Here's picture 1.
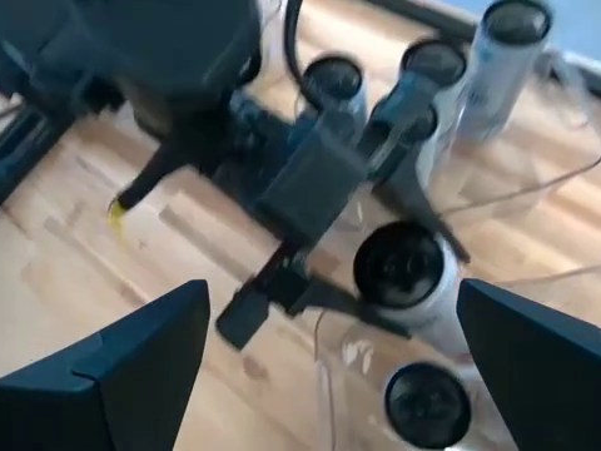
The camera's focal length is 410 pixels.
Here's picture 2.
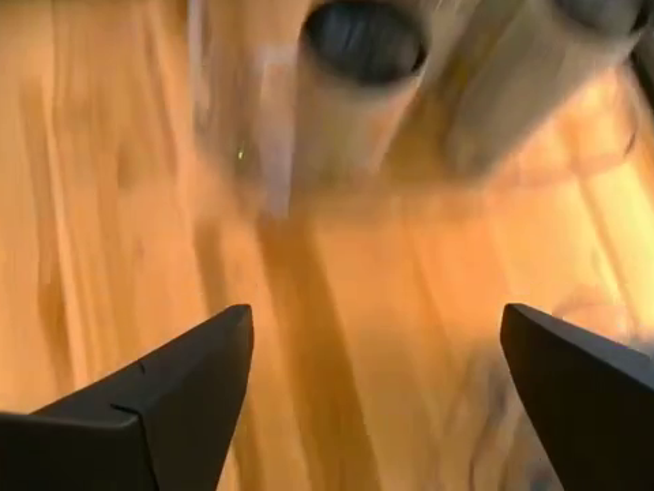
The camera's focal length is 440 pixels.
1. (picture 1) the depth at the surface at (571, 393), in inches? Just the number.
2.7
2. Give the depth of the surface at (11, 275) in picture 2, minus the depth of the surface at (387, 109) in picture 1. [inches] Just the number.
3.1
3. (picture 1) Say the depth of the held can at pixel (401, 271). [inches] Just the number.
8.9
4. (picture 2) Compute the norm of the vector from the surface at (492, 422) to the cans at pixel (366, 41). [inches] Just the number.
10.4
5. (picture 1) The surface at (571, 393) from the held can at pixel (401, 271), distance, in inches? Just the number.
6.2
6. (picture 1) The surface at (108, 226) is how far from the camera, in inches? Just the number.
21.1
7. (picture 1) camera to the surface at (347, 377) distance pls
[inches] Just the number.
16.6
